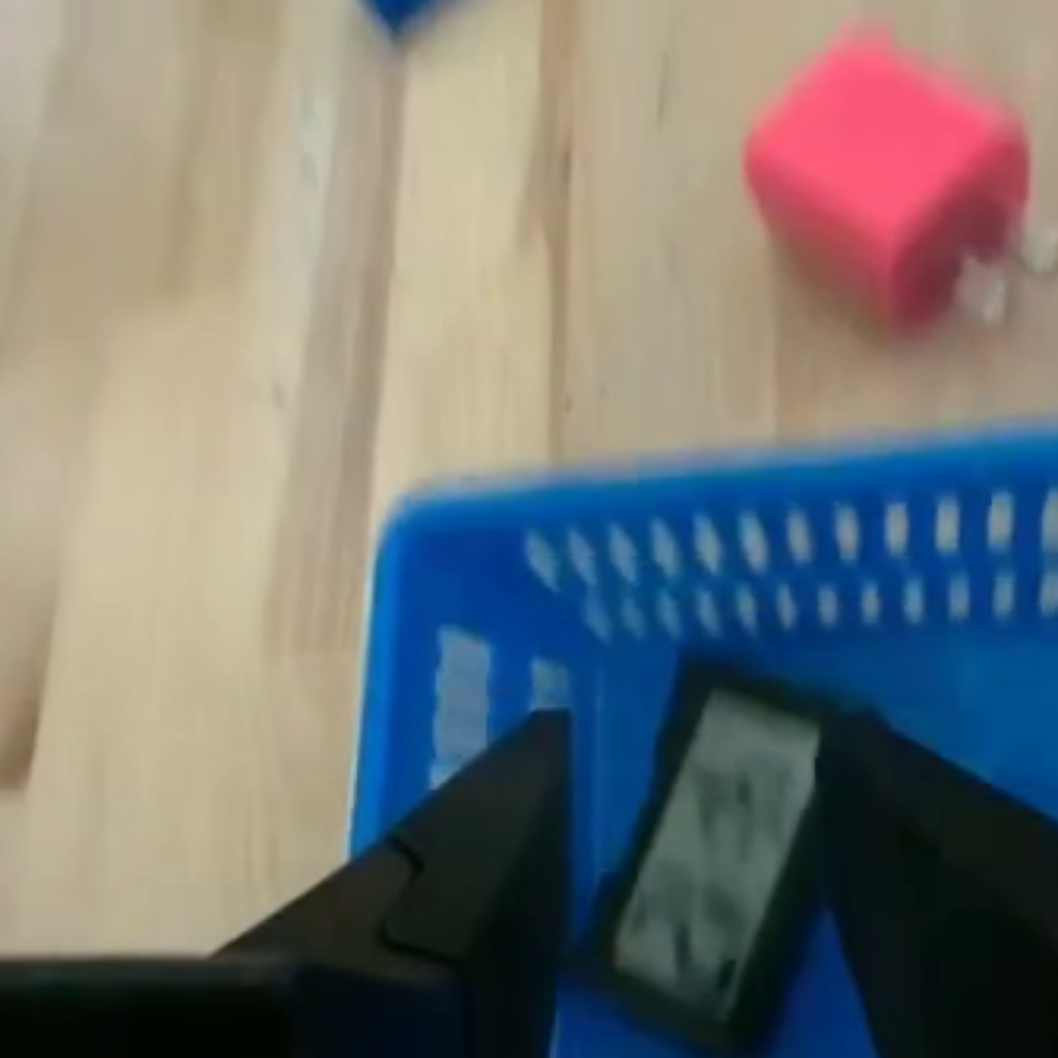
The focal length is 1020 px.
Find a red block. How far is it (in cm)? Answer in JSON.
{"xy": [885, 159], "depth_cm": 17.5}
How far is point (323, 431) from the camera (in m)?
0.25
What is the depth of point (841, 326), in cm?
20.4
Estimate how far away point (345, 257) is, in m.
0.26
